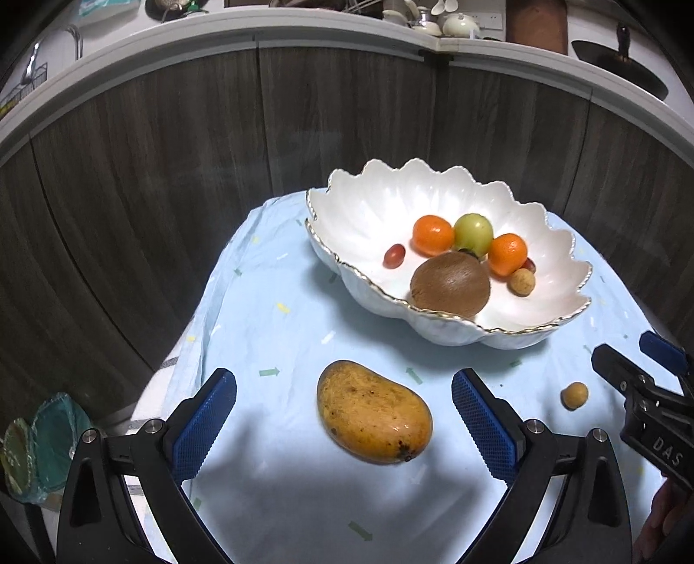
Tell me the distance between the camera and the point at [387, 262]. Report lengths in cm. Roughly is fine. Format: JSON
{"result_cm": 25}
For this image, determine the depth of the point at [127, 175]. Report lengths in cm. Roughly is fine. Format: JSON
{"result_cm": 28}
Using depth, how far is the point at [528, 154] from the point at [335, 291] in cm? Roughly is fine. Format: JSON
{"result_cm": 51}
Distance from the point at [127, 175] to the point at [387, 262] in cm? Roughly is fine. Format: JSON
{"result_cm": 40}
